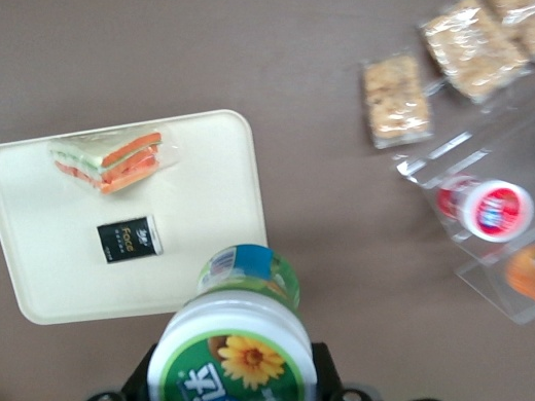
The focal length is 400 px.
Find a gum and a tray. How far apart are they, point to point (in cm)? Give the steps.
Gum: at (234, 380), depth ≈ 12.2 cm
Tray: at (221, 212), depth ≈ 54.1 cm
Gap in the image plane ≈ 8.1 cm
Depth gap = 54.1 - 12.2 = 41.9 cm
Distance = √(gap in the image plane² + depth gap²) = √(8.1² + 41.9²) = 42.7 cm
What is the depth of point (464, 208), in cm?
35.6
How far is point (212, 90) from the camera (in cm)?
51.1
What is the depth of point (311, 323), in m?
0.570
